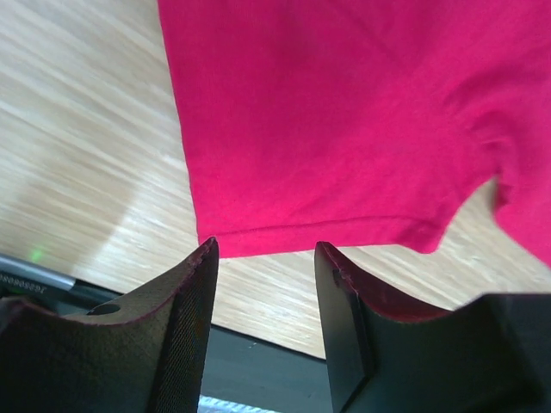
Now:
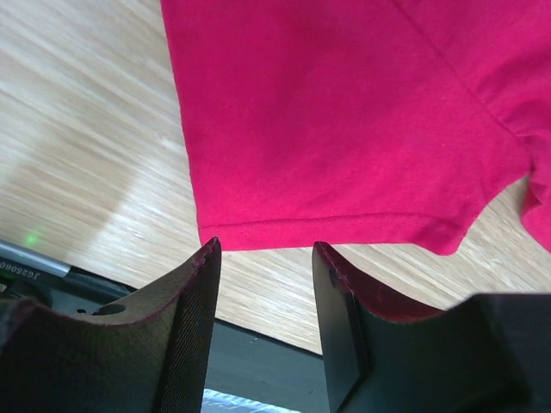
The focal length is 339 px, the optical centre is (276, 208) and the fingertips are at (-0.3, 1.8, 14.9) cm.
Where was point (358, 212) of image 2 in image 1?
[346, 217]
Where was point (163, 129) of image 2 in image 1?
[165, 147]
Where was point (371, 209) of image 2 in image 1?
[357, 213]
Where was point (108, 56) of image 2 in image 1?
[115, 83]
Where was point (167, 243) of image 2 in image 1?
[169, 254]
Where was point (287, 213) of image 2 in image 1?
[280, 220]
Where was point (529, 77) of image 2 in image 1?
[489, 90]
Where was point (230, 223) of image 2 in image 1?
[228, 232]
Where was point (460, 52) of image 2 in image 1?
[427, 72]
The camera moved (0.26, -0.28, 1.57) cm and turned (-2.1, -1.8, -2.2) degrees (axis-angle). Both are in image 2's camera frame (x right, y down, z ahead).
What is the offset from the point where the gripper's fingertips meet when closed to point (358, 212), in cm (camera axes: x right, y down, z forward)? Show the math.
Same point in image 1: (346, 217)
Lens distortion: small
With the camera's turn undone = (346, 217) rotated by (2.1, 1.8, 2.2) degrees = (357, 207)
Parallax in y = 207 − 212 = -5 px, too small to triangulate
Depth ≈ 20.0 cm
Right of the camera = (x − centre x) × depth ÷ focal length = (358 − 276) × 20.0 ÷ 339 = 4.8 cm
Down from the camera = (y − centre y) × depth ÷ focal length = (212 − 208) × 20.0 ÷ 339 = 0.2 cm
Offset = (right, down, depth) − fingertips = (4.8, 0.2, 20.0) − (-0.3, 1.8, 14.9) = (5.1, -1.6, 5.1) cm
Between the fingers? no
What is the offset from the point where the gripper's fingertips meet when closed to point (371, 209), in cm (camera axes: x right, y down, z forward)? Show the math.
Same point in image 1: (357, 213)
Lens distortion: small
With the camera's turn undone = (357, 213) rotated by (2.1, 1.8, 2.2) degrees = (368, 204)
Parallax in y = 204 − 209 = -5 px, too small to triangulate
Depth ≈ 19.9 cm
Right of the camera = (x − centre x) × depth ÷ focal length = (371 − 276) × 19.9 ÷ 339 = 5.6 cm
Down from the camera = (y − centre y) × depth ÷ focal length = (209 − 208) × 19.9 ÷ 339 = 0.1 cm
Offset = (right, down, depth) − fingertips = (5.6, 0.1, 19.9) − (-0.3, 1.8, 14.9) = (5.9, -1.7, 5.0) cm
Between the fingers? no
